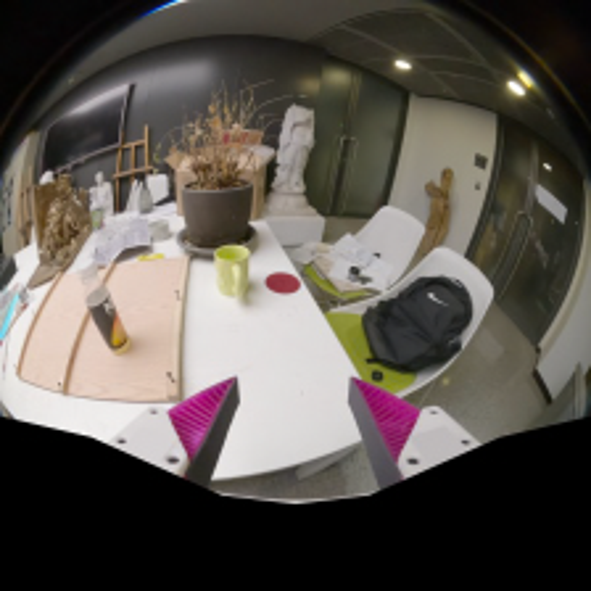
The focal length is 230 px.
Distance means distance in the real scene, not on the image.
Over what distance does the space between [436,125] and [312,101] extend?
1.999 metres

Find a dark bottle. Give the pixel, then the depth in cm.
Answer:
(106, 323), 29.1 cm

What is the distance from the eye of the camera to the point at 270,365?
0.394 m

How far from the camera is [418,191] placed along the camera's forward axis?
10.289 ft

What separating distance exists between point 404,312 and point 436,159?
10.738 feet

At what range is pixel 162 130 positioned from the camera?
5.528 ft

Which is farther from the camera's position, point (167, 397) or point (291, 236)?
point (291, 236)

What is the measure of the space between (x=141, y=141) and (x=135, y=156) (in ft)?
0.670

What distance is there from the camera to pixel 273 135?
231.5 centimetres

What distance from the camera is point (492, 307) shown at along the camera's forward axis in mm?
2384

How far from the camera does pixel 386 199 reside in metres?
3.662

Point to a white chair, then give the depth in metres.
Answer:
(455, 262), 0.816 metres

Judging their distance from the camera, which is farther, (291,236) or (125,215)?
(291,236)

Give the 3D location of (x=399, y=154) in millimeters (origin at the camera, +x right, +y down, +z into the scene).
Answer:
(1764, -2401, 3119)

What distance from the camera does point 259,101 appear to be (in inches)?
76.66

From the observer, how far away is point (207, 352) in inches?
15.53

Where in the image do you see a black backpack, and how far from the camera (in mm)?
[415, 325], 764 mm

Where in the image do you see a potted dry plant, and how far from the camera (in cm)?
[217, 191], 54.4 cm

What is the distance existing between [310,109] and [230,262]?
7.266 ft

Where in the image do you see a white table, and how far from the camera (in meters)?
[251, 370], 0.380 meters

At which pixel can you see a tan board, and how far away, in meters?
(120, 357), 0.331 meters

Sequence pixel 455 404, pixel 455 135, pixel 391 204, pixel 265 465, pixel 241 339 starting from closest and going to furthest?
pixel 265 465, pixel 241 339, pixel 455 404, pixel 455 135, pixel 391 204

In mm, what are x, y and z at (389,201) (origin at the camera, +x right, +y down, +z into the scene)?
(1675, -1679, 3717)
